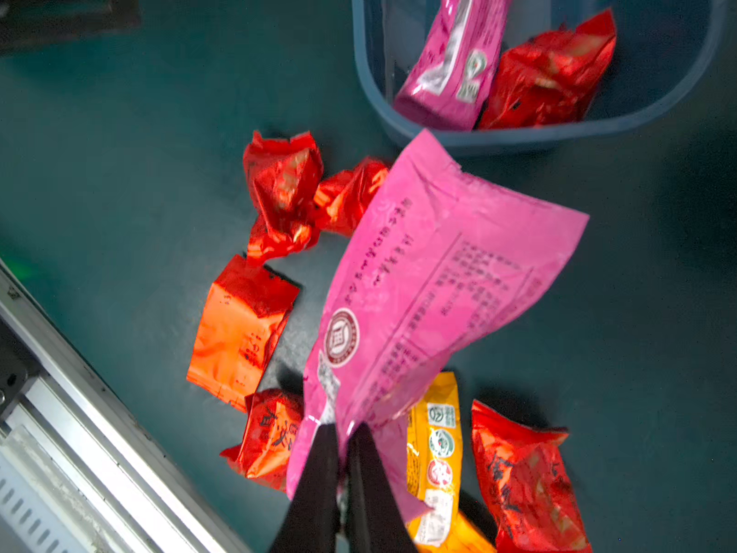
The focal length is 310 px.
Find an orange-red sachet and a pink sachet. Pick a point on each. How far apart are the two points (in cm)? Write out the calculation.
Orange-red sachet: at (250, 298), depth ≈ 21.5 cm
Pink sachet: at (444, 93), depth ≈ 18.1 cm
Offset across the image ≈ 16.6 cm
Depth offset = 21.5 - 18.1 = 3.4 cm
Straight-line distance = √(offset across the image² + depth offset²) = √(16.6² + 3.4²) = 16.9 cm
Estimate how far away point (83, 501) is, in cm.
25.4
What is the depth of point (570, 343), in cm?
21.4
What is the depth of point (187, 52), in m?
0.240
